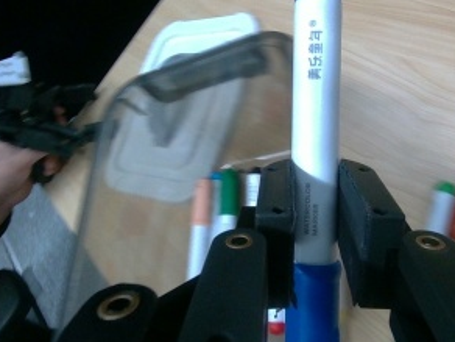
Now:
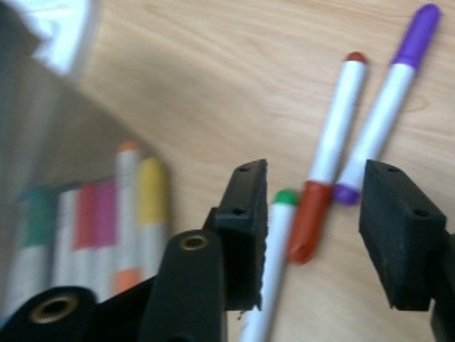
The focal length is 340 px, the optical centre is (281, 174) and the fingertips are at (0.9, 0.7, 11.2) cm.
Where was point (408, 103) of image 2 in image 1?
out of view
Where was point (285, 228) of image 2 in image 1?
[448, 212]
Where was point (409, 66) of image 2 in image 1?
out of view
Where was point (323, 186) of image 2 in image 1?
out of view
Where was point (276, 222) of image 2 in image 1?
[441, 207]
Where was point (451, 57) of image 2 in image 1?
out of view
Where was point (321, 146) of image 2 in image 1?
out of view
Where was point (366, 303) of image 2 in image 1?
out of view
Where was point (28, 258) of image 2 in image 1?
[222, 224]
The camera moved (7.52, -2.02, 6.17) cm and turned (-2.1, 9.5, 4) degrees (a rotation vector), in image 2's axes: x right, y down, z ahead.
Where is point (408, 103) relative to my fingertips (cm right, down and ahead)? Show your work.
Same point in image 1: out of view, so can't triangulate
Depth by eye ≈ 20.8 cm
Right of the camera = (x - centre x) · depth / focal length = (408 - 281) · 20.8 / 340 = 7.8 cm
Down from the camera = (y - centre y) · depth / focal length = (103 - 174) · 20.8 / 340 = -4.3 cm
Offset = (right, down, depth) - fingertips = (7.8, -4.3, 20.8) - (0.9, 0.7, 11.2) = (6.9, -5.0, 9.6) cm
Between the fingers? no
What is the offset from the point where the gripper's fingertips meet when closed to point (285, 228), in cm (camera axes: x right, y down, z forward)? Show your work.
Same point in image 1: (448, 212)
Lens distortion: small
Without the rotation = (448, 212) rotated by (2.1, -9.5, -4) degrees = (384, 188)
Parallax in x = 384 - 285 = 99 px
Pixels from centre = 384 - 281 = 103 px
Depth = (focal length · move right - pixels from centre · move ahead) / parallax = (340 · 7.52 - 103 · 6.17) / 99 = (2556.8 - 635.51) / 99 = 1921.29 / 99 = 19.4 cm
Right of the camera = (x - centre x) · depth / focal length = (285 - 281) · 19.4 / 340 = 0.2 cm
Down from the camera = (y - centre y) · depth / focal length = (228 - 174) · 19.4 / 340 = 3.1 cm
Offset = (right, down, depth) - fingertips = (0.2, 3.1, 19.4) - (0.9, 0.7, 11.2) = (-0.7, 2.4, 8.2) cm
Between the fingers? no
